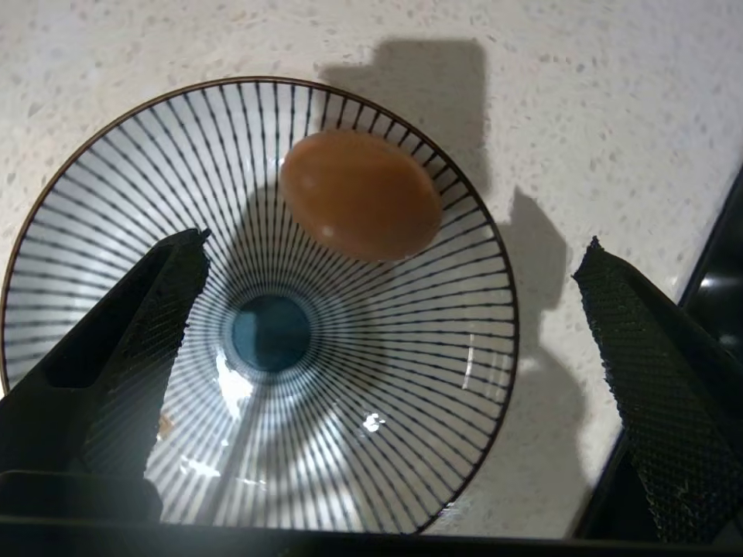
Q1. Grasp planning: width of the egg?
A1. ~4.1 centimetres

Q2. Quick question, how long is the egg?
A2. ~5.9 centimetres

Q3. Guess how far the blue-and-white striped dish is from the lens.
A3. ~19.8 centimetres

